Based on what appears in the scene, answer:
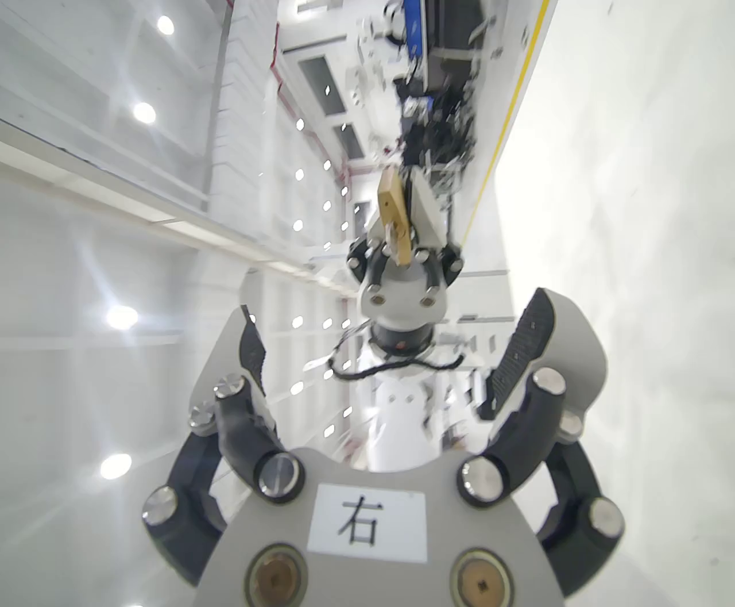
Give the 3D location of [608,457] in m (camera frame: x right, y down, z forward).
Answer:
(0.259, 0.185, 0.286)

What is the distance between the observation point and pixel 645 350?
223mm

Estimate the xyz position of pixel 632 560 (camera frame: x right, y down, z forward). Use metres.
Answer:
(0.263, 0.278, 0.242)

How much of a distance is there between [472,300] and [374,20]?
3521 millimetres

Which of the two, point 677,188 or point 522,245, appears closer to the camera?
point 677,188

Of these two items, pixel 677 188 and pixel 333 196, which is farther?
pixel 333 196

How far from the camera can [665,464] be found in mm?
203

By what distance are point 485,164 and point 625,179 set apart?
4.069m

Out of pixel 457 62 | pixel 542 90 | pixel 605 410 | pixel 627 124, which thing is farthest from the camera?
pixel 457 62

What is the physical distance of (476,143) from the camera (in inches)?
161.61

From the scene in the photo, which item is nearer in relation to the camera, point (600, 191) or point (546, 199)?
point (600, 191)

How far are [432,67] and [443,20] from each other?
1108 millimetres

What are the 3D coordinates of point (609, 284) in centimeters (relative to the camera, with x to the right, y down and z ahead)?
(23.2, -0.5, 26.5)

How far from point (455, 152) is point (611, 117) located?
16.614ft

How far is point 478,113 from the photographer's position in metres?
3.791

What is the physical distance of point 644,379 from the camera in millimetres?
226

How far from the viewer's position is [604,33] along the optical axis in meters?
0.215

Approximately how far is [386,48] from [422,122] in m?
1.326

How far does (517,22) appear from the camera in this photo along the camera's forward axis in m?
2.039

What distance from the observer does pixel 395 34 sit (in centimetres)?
318.4

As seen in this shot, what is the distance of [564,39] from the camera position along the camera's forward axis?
278 millimetres

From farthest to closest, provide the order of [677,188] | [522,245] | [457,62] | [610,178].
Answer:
[457,62] → [522,245] → [610,178] → [677,188]

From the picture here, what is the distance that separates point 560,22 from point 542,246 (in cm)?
27.1
